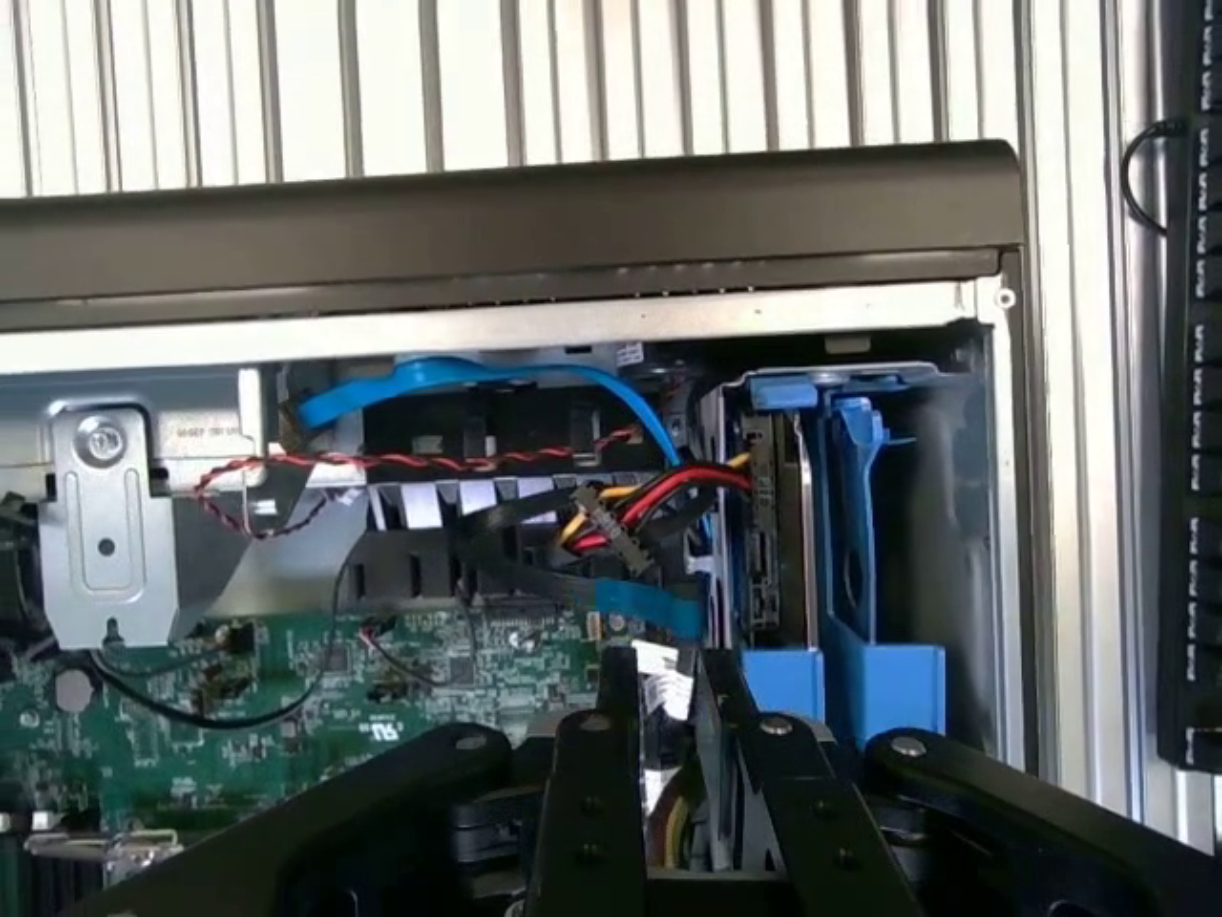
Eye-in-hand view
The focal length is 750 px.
Need to know how long the silver bracket at 104,530 is before moving on. Give it in mm.
82 mm
Estimate the camera's range to the green motherboard. Give it in mm.
349 mm
What's the minimum gripper opening that fits around the silver bracket at 104,530, in mm?
49 mm
Give me the range from the camera to the silver bracket at 104,530. Give it in mm.
267 mm
For the log: distance between the green motherboard at 506,667 and the silver bracket at 104,530, in mm?
172 mm
